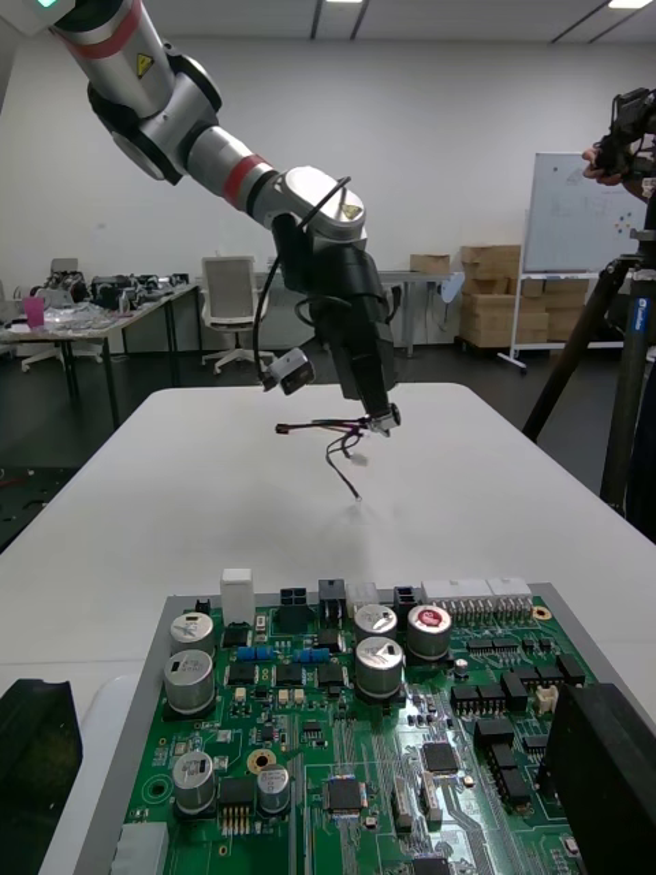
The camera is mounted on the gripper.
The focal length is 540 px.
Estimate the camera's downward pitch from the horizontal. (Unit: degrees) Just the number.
20

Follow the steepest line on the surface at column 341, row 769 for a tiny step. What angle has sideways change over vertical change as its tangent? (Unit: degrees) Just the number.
88

